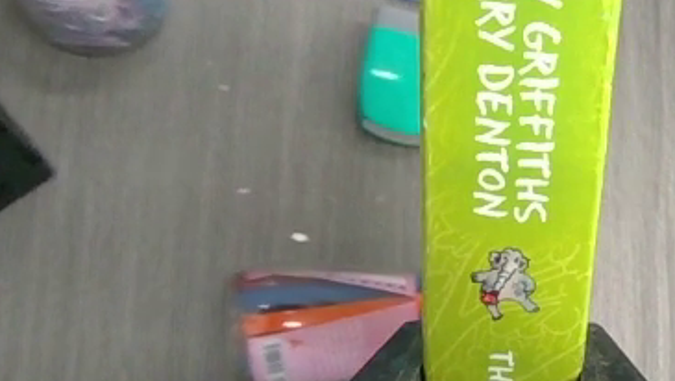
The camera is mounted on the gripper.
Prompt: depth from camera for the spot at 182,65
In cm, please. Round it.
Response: 36 cm.

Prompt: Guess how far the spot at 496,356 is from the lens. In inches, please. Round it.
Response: 4 in.

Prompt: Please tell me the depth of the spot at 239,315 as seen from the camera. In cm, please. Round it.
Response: 29 cm.

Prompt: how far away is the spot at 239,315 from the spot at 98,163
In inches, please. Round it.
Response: 4 in.

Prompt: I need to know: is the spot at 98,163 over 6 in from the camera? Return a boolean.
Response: True

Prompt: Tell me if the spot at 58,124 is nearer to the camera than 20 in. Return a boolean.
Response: True

